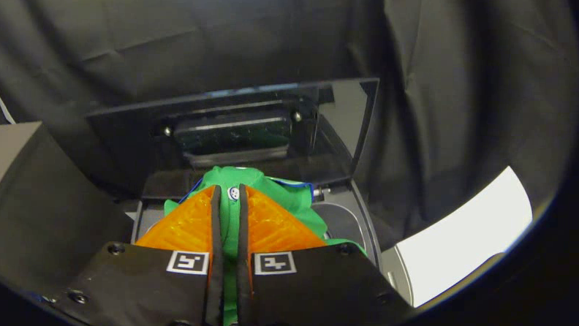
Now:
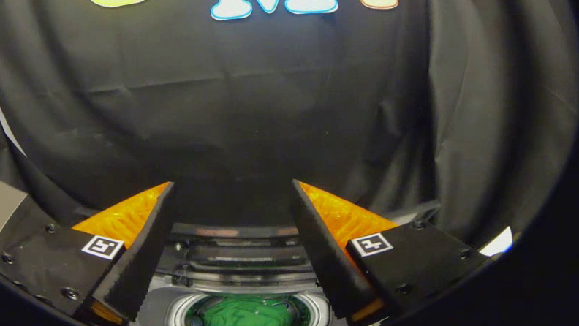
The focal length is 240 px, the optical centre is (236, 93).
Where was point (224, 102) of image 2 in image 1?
[202, 52]
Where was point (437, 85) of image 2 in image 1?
[394, 23]
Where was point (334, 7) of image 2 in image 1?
out of view
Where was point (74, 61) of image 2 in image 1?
[65, 36]
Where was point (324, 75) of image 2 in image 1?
[287, 21]
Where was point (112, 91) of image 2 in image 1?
[103, 56]
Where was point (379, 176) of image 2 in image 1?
hidden
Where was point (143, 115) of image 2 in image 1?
[133, 73]
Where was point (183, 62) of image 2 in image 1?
[162, 21]
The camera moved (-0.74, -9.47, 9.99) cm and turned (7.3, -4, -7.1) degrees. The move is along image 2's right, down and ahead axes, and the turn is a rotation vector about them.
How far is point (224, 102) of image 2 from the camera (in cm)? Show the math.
Same point in image 1: (202, 52)
Lens distortion: too large to triangulate
Estimated depth ≈ 69.6 cm
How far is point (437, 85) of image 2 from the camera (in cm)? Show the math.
Same point in image 1: (394, 23)
Lens distortion: too large to triangulate
Estimated depth ≈ 54.1 cm
